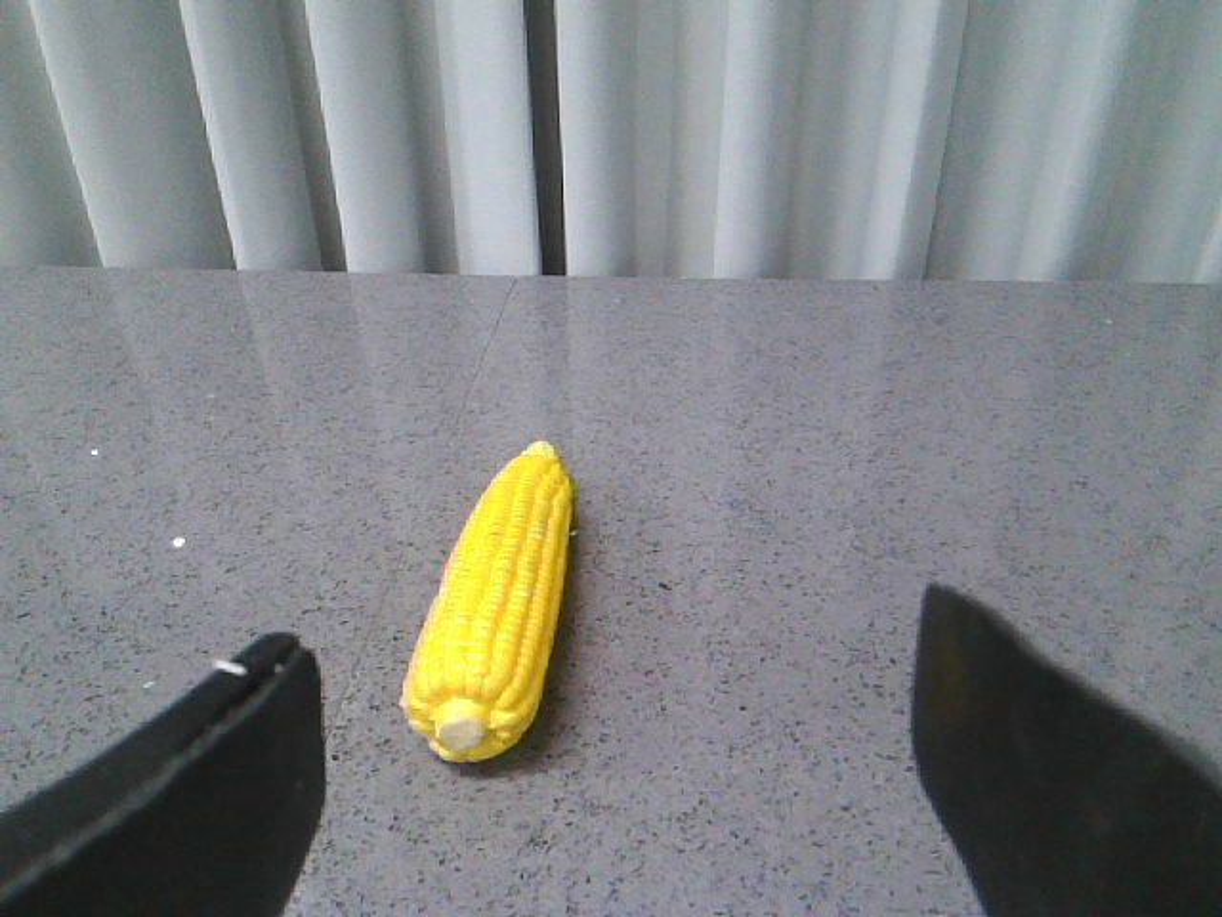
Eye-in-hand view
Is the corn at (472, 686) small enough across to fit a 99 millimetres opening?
Yes
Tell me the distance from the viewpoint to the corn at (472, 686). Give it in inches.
12.3 inches
